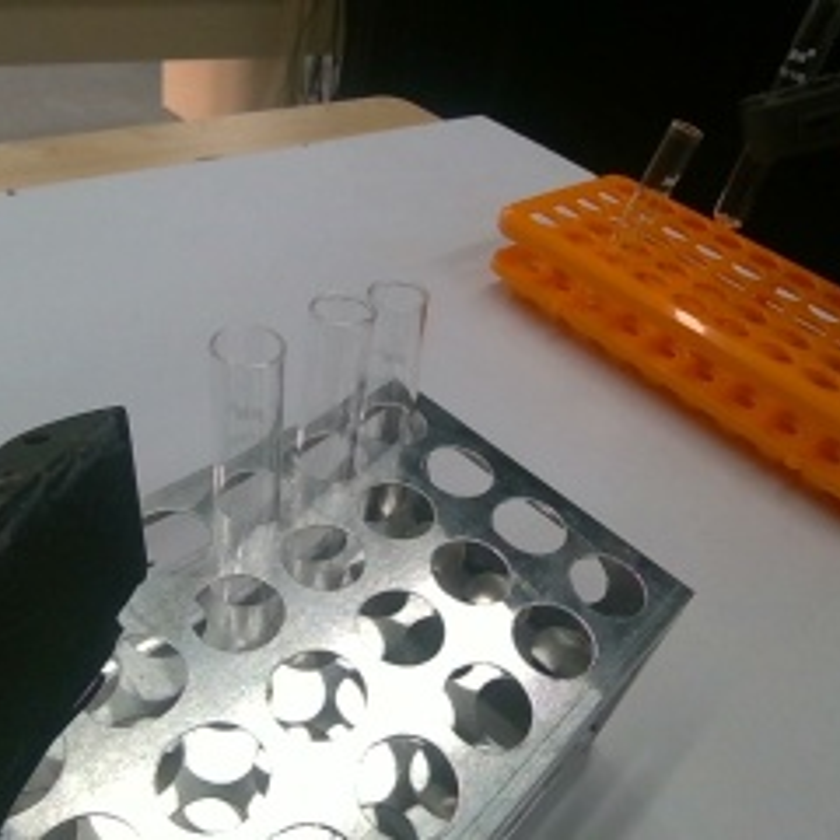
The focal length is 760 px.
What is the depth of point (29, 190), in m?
0.403
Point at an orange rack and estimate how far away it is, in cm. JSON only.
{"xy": [813, 372], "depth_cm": 33.6}
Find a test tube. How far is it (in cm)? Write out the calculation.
Pixel: (246, 344)
Opposite edges: (248, 327), (248, 572)
Apparent size = 572 - 327 = 245 px
Real size ~ 5.2 cm
Distance = focal length * real size / apparent size = 760 * 5.2 / 245 = 16.1 cm
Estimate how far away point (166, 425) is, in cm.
29.3
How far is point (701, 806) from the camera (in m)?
0.221
